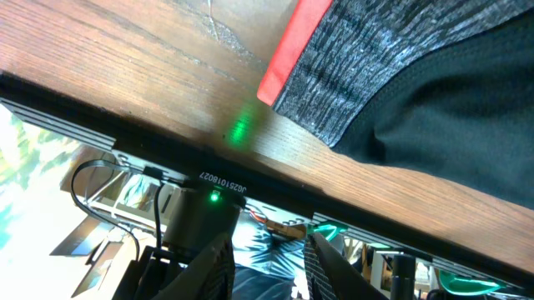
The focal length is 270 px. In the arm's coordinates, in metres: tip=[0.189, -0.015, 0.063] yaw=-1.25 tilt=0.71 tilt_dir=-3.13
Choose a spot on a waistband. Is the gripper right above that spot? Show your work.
Waistband: at (350, 76)
Going straight down, the gripper lands at: (305, 95)
Error right in the picture ≈ 0.016 m
Error up in the picture ≈ 0.014 m
Picture right, in the arm's axes = (cos(yaw), sin(yaw)) = (cos(-1.25), sin(-1.25)) = (0.315, -0.949)
Picture up, in the arm's axes = (-sin(yaw), cos(yaw)) = (0.949, 0.315)
Move = error right × picture right + error up × picture up = 0.016 × (0.315, -0.949) + 0.014 × (0.949, 0.315) = (0.018, -0.011) m
Goal = tip + move = (0.189, -0.015) + (0.018, -0.011) = (0.207, -0.026) m
Length of the move = √(0.018² + (-0.011)²) = 0.021 m
Lined up (within 0.02 m)? 0.021 ≥ 0.02, so no
